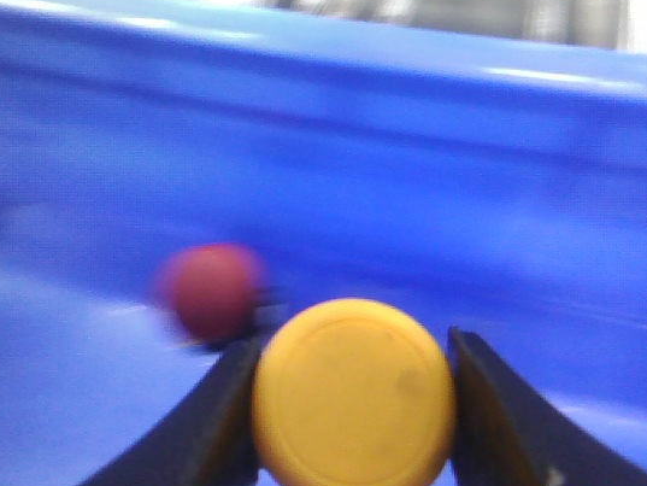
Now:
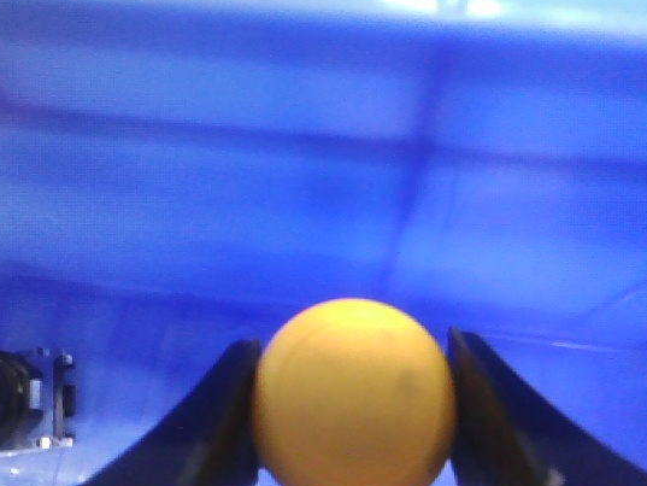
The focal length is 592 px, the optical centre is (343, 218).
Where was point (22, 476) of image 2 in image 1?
hidden
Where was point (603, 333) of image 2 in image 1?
out of view
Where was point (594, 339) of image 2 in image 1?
out of view
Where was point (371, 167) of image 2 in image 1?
[526, 176]
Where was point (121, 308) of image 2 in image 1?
[310, 273]
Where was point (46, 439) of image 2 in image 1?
hidden
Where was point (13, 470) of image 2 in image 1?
hidden
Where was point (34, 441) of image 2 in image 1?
hidden
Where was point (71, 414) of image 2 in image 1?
hidden
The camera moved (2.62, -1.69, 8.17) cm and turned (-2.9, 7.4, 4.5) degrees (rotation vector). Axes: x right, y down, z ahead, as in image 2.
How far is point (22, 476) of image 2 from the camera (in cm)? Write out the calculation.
Same point in image 1: hidden, so can't triangulate
Estimated depth ≈ 19.5 cm
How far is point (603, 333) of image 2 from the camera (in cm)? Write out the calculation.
Same point in image 1: out of view, so can't triangulate
Estimated depth ≈ 19.9 cm
